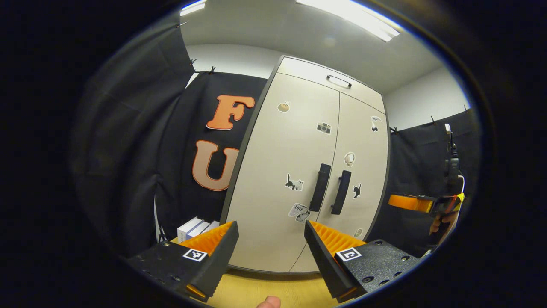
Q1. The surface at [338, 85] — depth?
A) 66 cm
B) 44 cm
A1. B) 44 cm

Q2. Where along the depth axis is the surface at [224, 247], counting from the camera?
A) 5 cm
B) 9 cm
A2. B) 9 cm

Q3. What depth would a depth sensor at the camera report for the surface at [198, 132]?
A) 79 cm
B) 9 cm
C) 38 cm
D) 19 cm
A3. A) 79 cm

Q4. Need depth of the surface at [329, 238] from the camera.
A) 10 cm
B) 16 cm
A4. A) 10 cm

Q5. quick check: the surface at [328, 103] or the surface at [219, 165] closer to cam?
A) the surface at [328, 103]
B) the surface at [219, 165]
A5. A) the surface at [328, 103]

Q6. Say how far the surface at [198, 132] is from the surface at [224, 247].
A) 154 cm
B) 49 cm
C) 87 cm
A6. C) 87 cm

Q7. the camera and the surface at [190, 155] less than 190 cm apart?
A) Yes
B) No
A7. A) Yes

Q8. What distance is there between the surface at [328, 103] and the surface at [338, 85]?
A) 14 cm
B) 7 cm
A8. A) 14 cm

